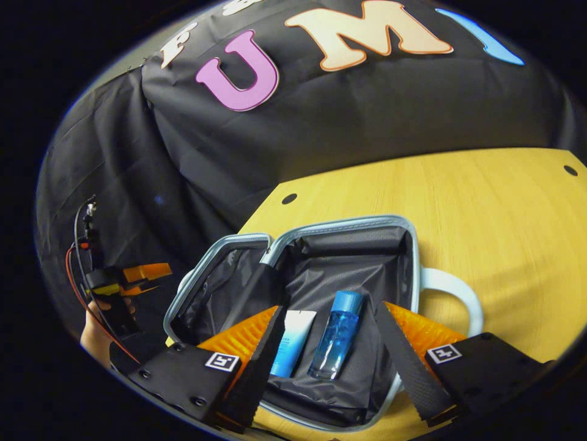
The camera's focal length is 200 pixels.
Question: Give me the depth of the table at 486,215. [m] No need to be exact. Just the number.
Answer: 0.21

Question: Can you measure the blue bottle at 335,334 to the table at 486,215? [m] No need to be exact. Just the number.
Answer: 0.32

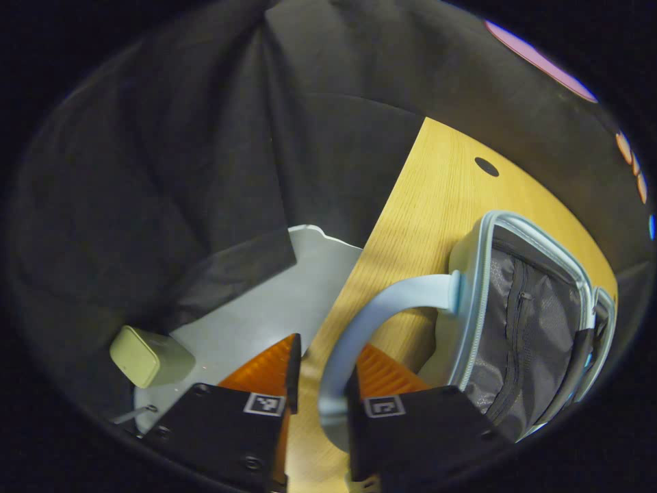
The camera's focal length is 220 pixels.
Question: Give me the depth of the surface at 174,168. [m] No need to be exact. Just the number.
Answer: 0.32

Question: Can you measure the surface at 449,227 to the surface at 269,91? [m] No need to be exact. Just the number.
Answer: 0.44

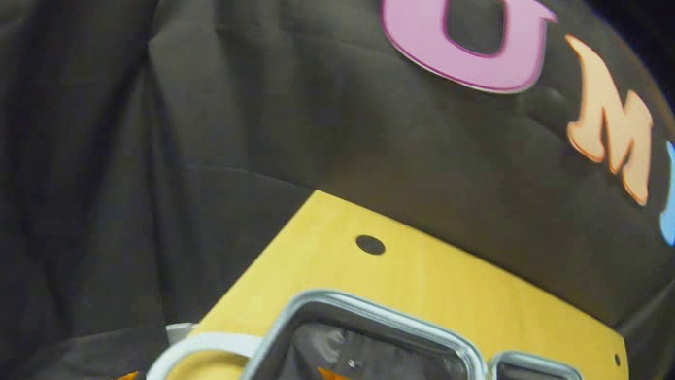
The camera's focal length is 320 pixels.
Question: Give me the depth of the surface at 393,76. [m] No need to be exact. Just the number.
Answer: 0.51

Question: Can you measure the surface at 337,52 to the surface at 101,139? [m] No need to be exact. Just the number.
Answer: 0.44

